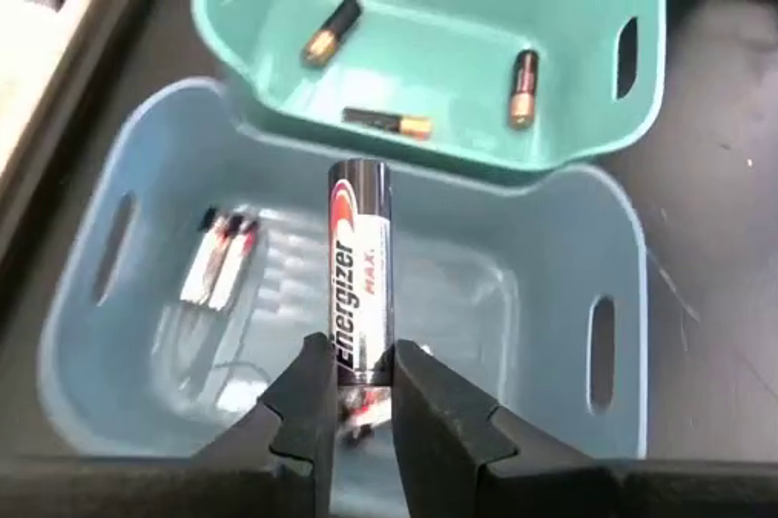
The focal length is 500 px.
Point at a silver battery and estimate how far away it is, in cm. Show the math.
Position in the image: (362, 304)
Edge pixels: (361, 160), (361, 385)
Apparent span = 385 - 160 = 225 px
Physical span ≈ 5.2 cm
Depth = focal length × physical span / apparent span = 500 × 5.2 / 225 = 11.6 cm
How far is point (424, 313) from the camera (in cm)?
25.7
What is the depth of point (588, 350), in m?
0.205
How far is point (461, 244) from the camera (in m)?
0.264
